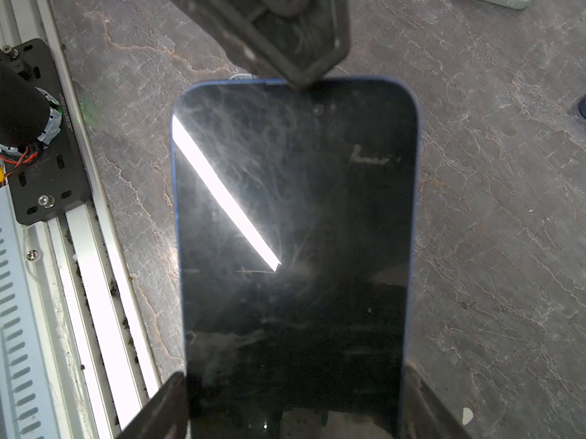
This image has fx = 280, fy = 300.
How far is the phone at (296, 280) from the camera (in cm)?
8.6
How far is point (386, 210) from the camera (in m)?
0.080
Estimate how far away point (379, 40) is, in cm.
30.6
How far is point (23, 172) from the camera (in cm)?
28.0
